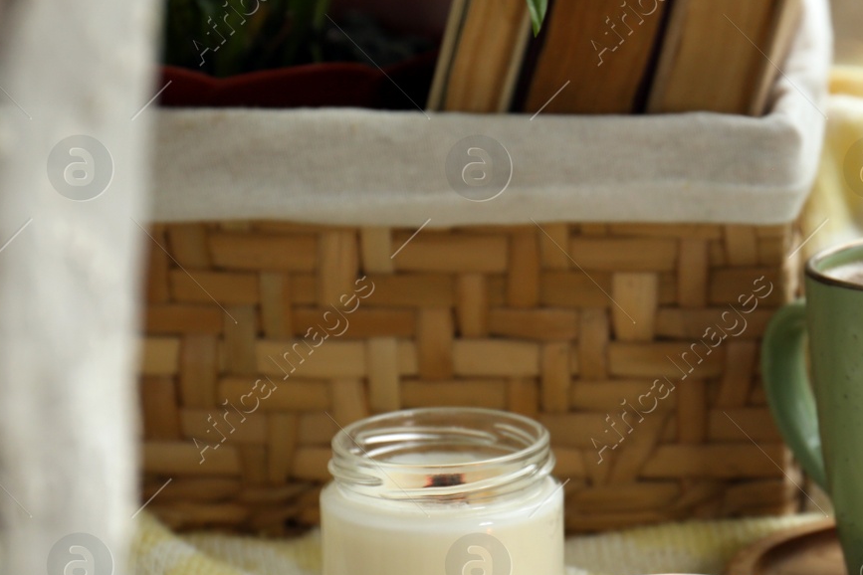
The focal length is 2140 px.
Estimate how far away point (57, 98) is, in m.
0.403
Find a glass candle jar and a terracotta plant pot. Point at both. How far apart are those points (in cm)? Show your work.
Glass candle jar: pixel (441, 555), depth ≈ 61.0 cm
Terracotta plant pot: pixel (340, 78), depth ≈ 69.2 cm
Offset in the image plane ≈ 15.3 cm
Depth offset = 69.2 - 61.0 = 8.2 cm
Straight-line distance = sqrt(offset in the image plane^2 + depth offset^2) = sqrt(15.3^2 + 8.2^2) = 17.4 cm
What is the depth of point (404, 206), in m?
0.682
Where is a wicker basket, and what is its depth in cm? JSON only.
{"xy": [462, 341], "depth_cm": 70.5}
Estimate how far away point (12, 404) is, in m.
0.403
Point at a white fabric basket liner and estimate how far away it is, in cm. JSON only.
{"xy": [535, 150], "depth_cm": 67.7}
